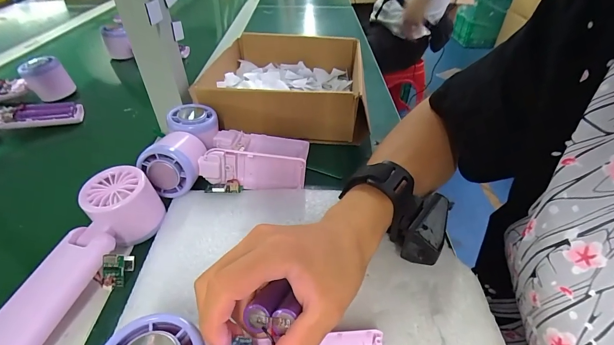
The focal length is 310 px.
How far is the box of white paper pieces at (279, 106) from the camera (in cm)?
47.8
